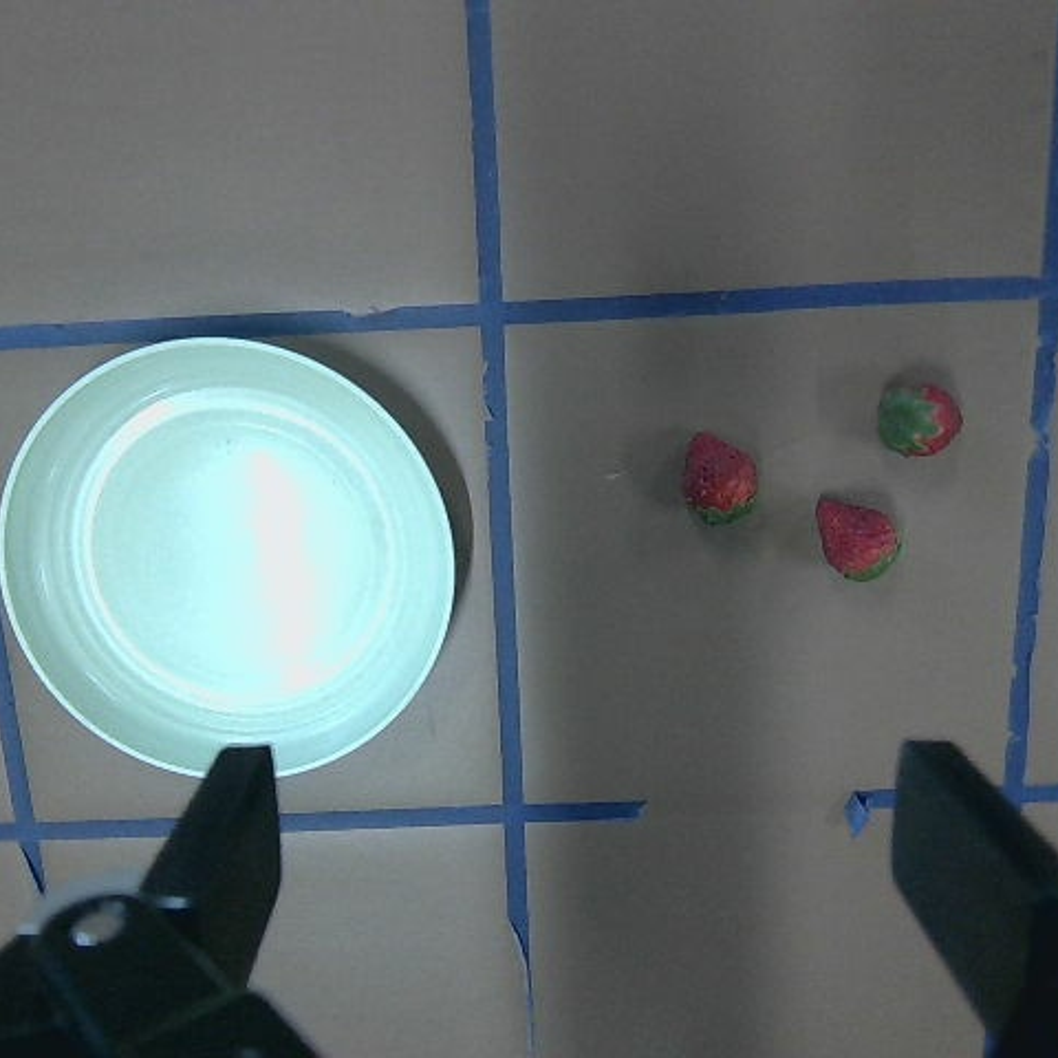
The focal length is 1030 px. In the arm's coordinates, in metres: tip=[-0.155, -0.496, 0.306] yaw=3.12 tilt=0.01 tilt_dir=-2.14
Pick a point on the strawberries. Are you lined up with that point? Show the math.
Strawberries: at (858, 536)
Where the gripper would land: (547, 476)
Offset right in the picture ≈ 0.132 m
Offset up in the picture ≈ -0.023 m
Picture right, in the arm's axes = (cos(yaw), sin(yaw)) = (cos(3.12), sin(3.12)) = (-1.000, 0.022)
Picture up, in the arm's axes = (-sin(yaw), cos(yaw)) = (-0.022, -1.000)
Move = offset right × picture right + offset up × picture up = 0.132 × (-1.000, 0.022) + (-0.023) × (-0.022, -1.000) = (-0.131, 0.026) m
Target = tip + move = (-0.155, -0.496) + (-0.131, 0.026) = (-0.286, -0.470) m
Distance to move = √((-0.131)² + 0.026²) = 0.134 m
Lined up (within 0.02 m)? 0.134 ≥ 0.02, so no
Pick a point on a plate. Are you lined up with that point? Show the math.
Plate: at (228, 549)
Where the gripper would land: (547, 476)
Offset right in the picture ≈ -0.142 m
Offset up in the picture ≈ -0.030 m
Picture right, in the arm's axes = (cos(yaw), sin(yaw)) = (cos(3.12), sin(3.12)) = (-1.000, 0.022)
Picture up, in the arm's axes = (-sin(yaw), cos(yaw)) = (-0.022, -1.000)
Move = offset right × picture right + offset up × picture up = -0.142 × (-1.000, 0.022) + (-0.030) × (-0.022, -1.000) = (0.143, 0.027) m
Target = tip + move = (-0.155, -0.496) + (0.143, 0.027) = (-0.012, -0.469) m
Distance to move = √(0.143² + 0.027²) = 0.146 m
Lined up (within 0.02 m)? 0.146 ≥ 0.02, so no
